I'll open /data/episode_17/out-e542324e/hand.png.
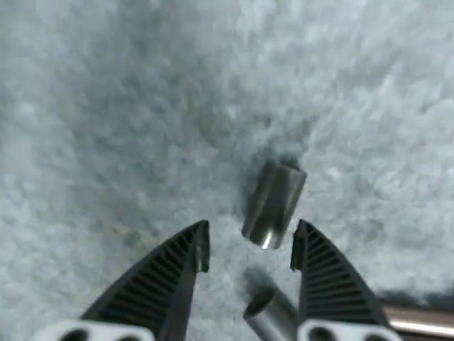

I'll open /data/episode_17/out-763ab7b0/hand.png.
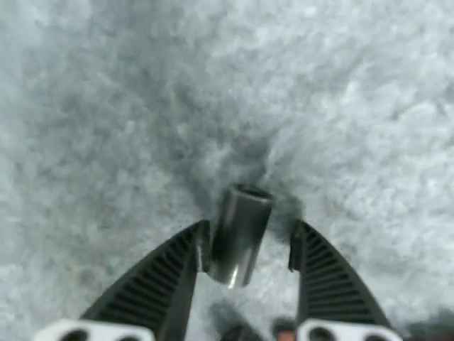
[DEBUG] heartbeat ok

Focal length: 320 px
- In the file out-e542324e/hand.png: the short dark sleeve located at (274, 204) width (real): 0.8 inches.
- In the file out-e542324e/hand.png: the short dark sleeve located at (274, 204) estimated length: 1.5 inches.
